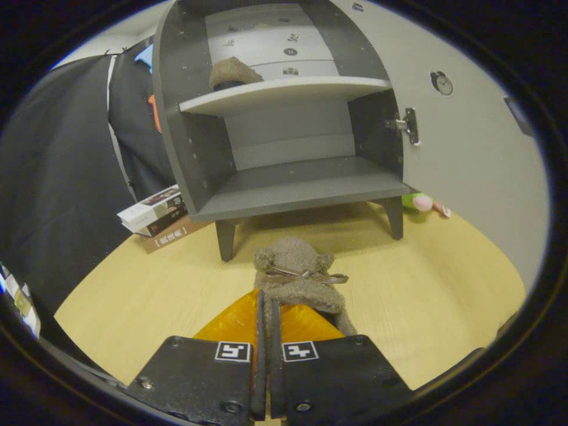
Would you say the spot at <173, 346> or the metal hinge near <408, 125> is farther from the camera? That's the metal hinge near <408, 125>.
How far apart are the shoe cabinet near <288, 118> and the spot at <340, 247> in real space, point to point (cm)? Best guess: 37.7 cm.
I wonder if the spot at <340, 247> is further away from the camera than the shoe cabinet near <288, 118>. no
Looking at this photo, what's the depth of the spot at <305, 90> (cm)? The spot at <305, 90> sits about 26.3 cm away.
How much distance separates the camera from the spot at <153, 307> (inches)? The depth is 9.4 in.
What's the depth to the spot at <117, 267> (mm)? Roughly 364 mm.
